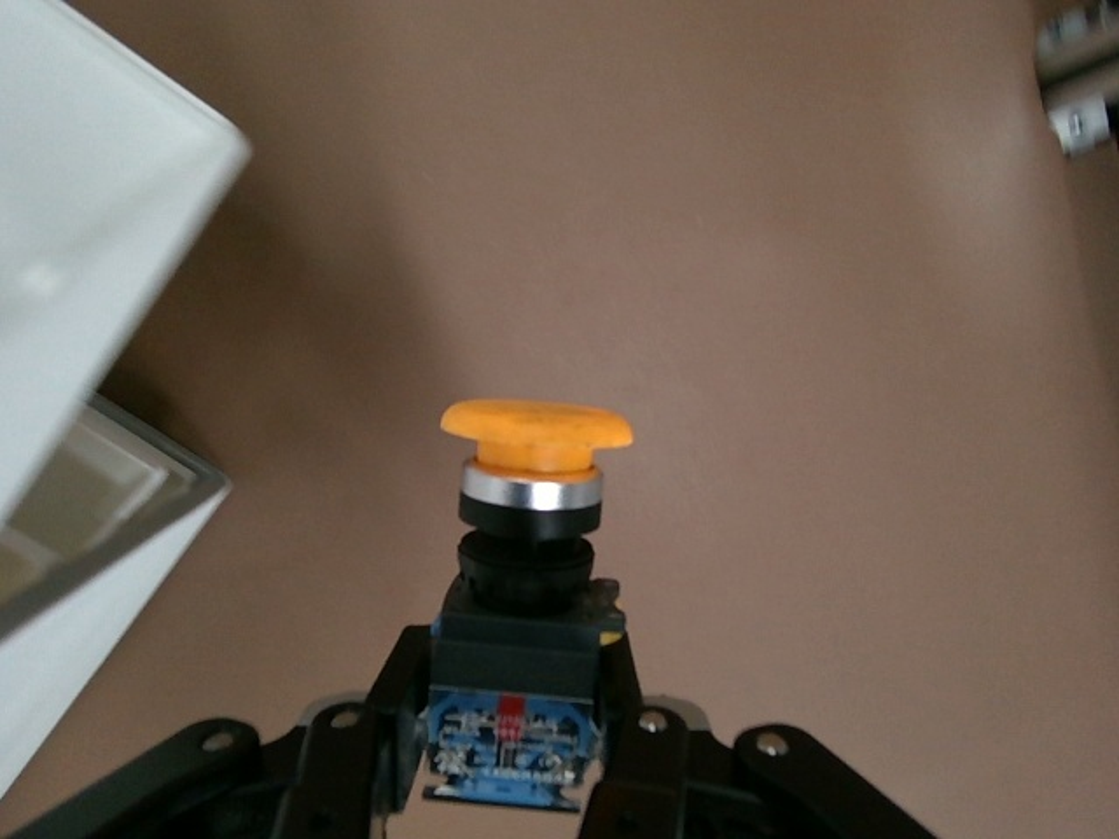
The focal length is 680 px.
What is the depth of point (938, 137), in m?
0.420
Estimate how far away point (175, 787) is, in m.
0.099
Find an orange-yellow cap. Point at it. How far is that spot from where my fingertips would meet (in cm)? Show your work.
Where the fingertips would meet: pixel (519, 668), depth ≈ 16.4 cm
Orange-yellow cap: pixel (537, 437), depth ≈ 13.1 cm
Forward = object depth − fingertip depth = 13.1 − 16.4 = -3.3 cm
Right of the fingertips ≈ 0.6 cm
Down from the fingertips ≈ -5.7 cm
Straight-line distance = √(forward² + right² + down²) = √((-3.3)² + 0.6² + (-5.7)²) = 6.6 cm
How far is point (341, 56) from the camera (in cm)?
38.5
